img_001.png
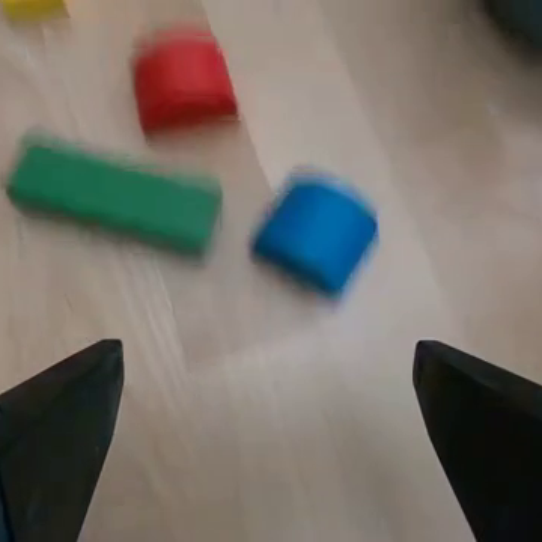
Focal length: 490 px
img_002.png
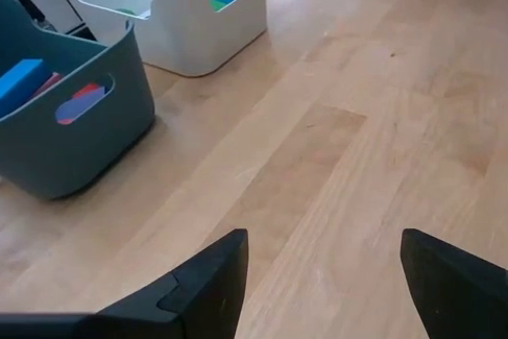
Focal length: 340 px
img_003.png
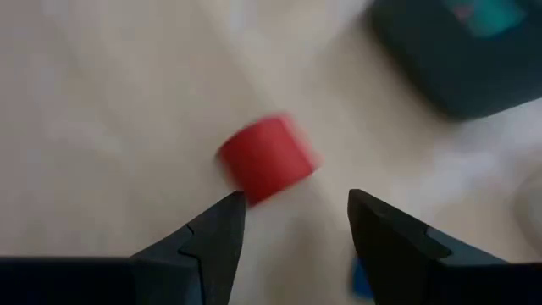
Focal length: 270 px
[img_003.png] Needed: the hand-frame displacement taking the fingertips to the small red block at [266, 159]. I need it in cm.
left 1.3 / up 1.4 / forward 0.9
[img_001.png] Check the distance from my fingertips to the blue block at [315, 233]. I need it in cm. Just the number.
6.0
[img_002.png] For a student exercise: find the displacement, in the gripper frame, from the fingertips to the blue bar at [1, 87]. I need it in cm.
left 24.4 / up 4.1 / forward 18.4
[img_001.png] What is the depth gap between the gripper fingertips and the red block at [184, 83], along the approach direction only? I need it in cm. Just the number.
8.9
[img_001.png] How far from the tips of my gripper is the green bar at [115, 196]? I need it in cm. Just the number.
8.7
